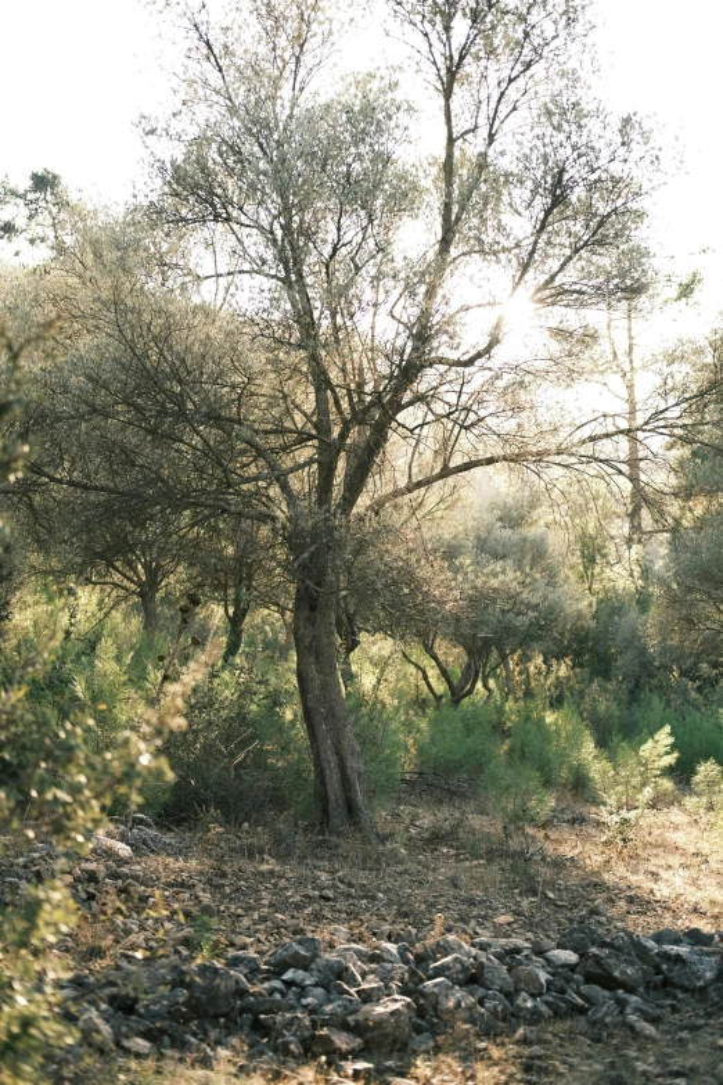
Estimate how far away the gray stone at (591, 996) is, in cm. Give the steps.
Edge pixels: (580, 985), (608, 1001)
Physical span ≈ 17.9 cm
Span in the image = sqrt((608 - 580)^2 + (1001 - 985)^2) = 32 px
Focal length ≈ 1130 px
Depth = focal length * physical span / span in the image = 1130 * 17.9 / 32 = 632.1 cm
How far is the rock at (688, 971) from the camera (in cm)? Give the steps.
Edge pixels: (659, 964), (719, 964)
Physical span ≈ 35.6 cm
Span in the image = 719 - 659 = 60 px
Depth = focal length * physical span / span in the image = 1130 * 35.6 / 60 = 670.5 cm
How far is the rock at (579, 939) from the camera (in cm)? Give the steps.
Edge pixels: (563, 949), (595, 928)
Physical span ≈ 23.6 cm
Span in the image = sqrt((595 - 563)^2 + (949 - 928)^2) = 38 px
Depth = focal length * physical span / span in the image = 1130 * 23.6 / 38 = 701.8 cm
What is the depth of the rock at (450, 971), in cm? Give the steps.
Edge pixels: (429, 965), (472, 976)
Physical span ≈ 23.8 cm
Span in the image = sqrt((472 - 429)^2 + (976 - 965)^2) = 44 px
Depth = focal length * physical span / span in the image = 1130 * 23.8 / 44 = 611.2 cm
